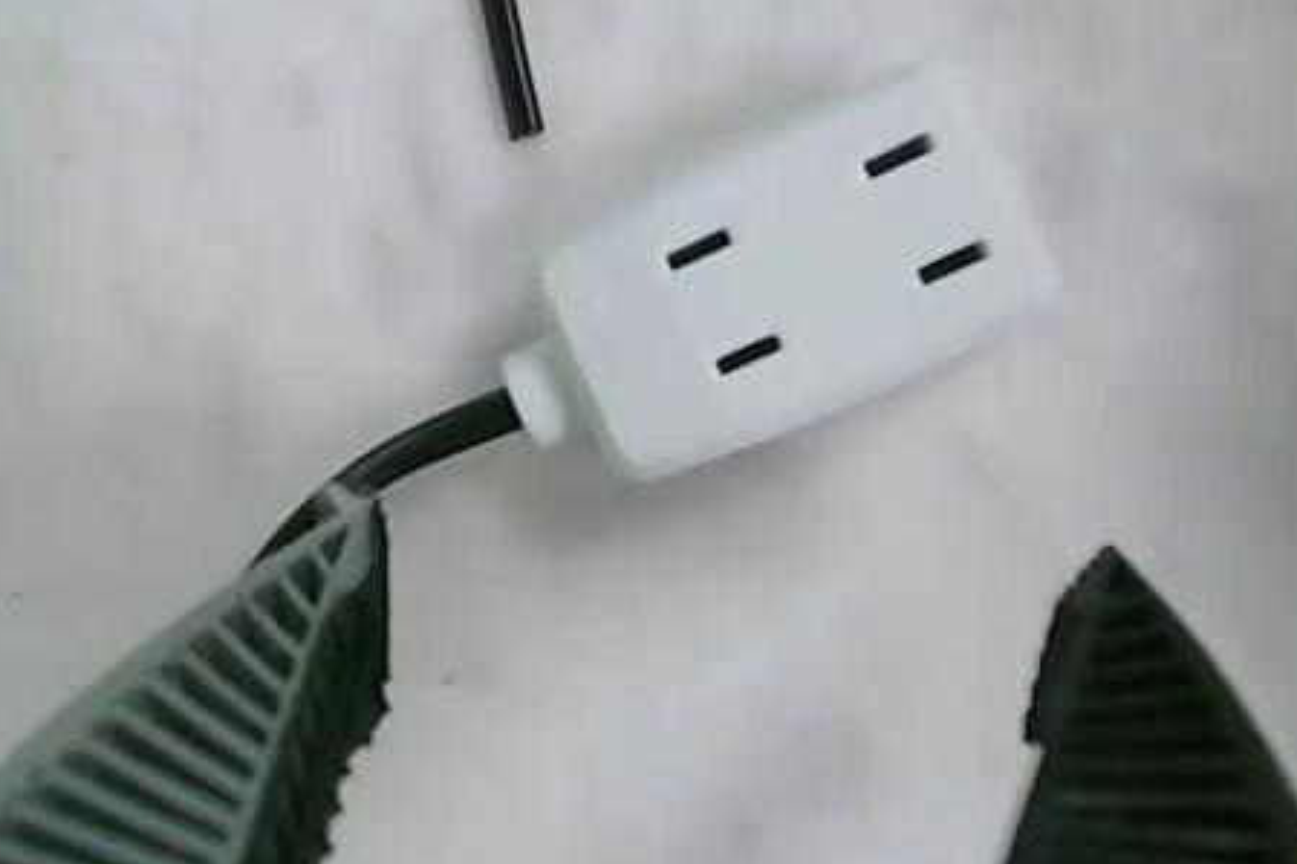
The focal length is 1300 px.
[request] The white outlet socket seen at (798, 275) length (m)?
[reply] About 0.055 meters, I think.
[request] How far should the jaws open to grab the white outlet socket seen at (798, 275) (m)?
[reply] Approximately 0.029 meters.
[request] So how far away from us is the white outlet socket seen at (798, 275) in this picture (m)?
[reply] Maybe 0.131 meters.
